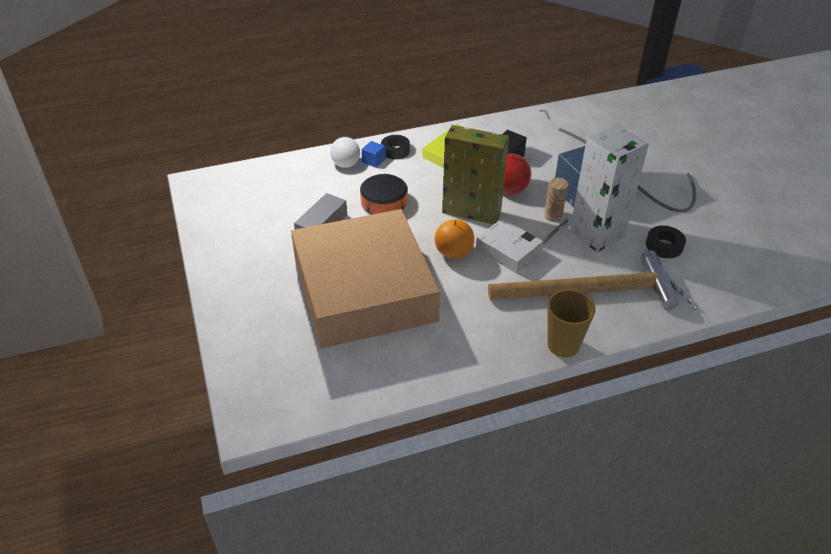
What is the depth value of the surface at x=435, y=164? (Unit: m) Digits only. 1.49
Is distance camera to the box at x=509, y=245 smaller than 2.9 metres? Yep.
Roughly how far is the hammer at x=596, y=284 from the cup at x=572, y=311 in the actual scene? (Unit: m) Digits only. 0.10
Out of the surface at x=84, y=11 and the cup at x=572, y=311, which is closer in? cup at x=572, y=311
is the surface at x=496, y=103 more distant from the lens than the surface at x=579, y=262 Yep.
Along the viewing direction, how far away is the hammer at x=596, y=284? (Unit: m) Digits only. 1.23
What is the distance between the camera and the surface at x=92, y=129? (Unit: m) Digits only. 3.02
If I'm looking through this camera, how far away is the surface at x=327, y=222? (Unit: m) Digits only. 1.33
